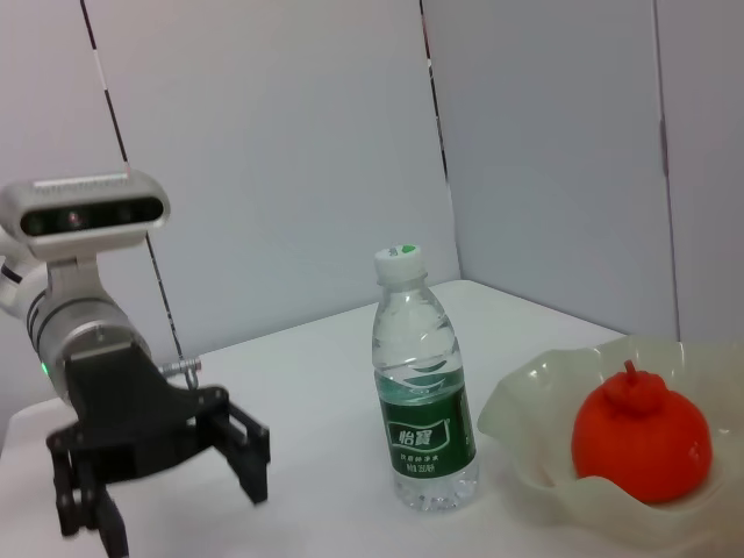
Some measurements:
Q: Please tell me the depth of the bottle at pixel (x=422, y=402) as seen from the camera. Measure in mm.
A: 449mm.
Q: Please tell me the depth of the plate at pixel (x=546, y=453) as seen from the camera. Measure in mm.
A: 496mm.
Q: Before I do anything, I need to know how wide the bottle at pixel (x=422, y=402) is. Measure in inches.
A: 2.3in.
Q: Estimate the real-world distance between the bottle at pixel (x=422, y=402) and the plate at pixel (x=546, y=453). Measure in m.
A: 0.110m.
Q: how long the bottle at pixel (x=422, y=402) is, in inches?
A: 7.1in.
